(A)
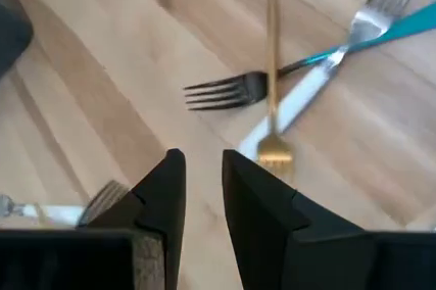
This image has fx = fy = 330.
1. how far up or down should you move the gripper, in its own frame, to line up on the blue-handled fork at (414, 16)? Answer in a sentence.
Viewed through the wrist-mounted camera, the blue-handled fork at (414, 16) is displaced vertically from the gripper's boresight by 0.036 m up.
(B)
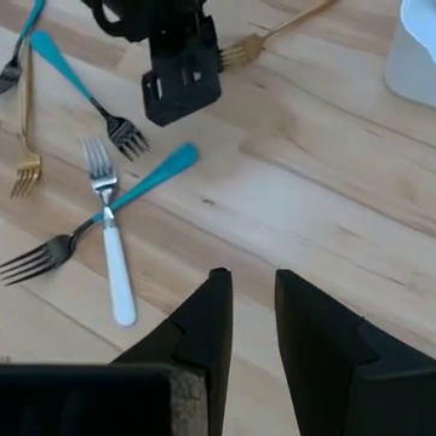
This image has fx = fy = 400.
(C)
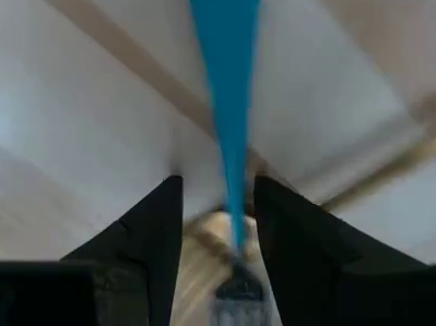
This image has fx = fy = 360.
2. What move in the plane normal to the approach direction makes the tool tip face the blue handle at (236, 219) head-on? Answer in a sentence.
Lining up the fingers on the blue handle at (236, 219) means moving them 0.005 m right and 0.010 m down.
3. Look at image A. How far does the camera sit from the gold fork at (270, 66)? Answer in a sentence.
From the lens, the gold fork at (270, 66) is about 0.258 m away.
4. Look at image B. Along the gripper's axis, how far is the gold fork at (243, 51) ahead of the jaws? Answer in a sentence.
Depth-wise, along the approach, the gold fork at (243, 51) lies in front of the fingers by 0.309 m.
